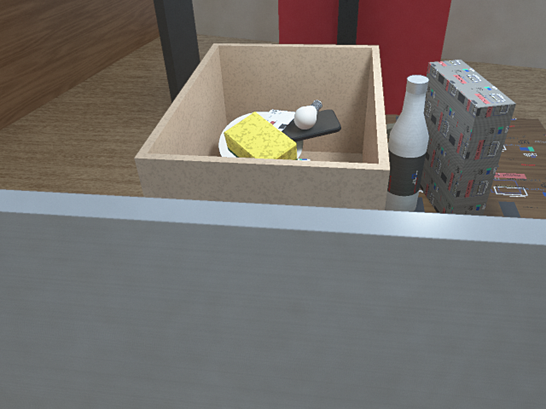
Depth reading at the bottle at 408,148? A rough figure will do. Answer in a sentence.
=> Along the camera's viewing axis, the bottle at 408,148 is 74 cm out.
Which has the lower depth value, the point at 194,401 or the bulb at 307,115? Answer in a sentence.
=> The nearer to the camera, of the point at 194,401 and the bulb at 307,115, is the point at 194,401.
Checking: how far is the box at 462,137 from my camera right now? A rough figure will do. Answer in a sentence.
=> The image puts the box at 462,137 at a depth of 70 cm.
For this image, determine the depth of the point at 415,163. A rough figure will do. Answer in a sentence.
=> Along the camera's viewing axis, the point at 415,163 is 75 cm out.
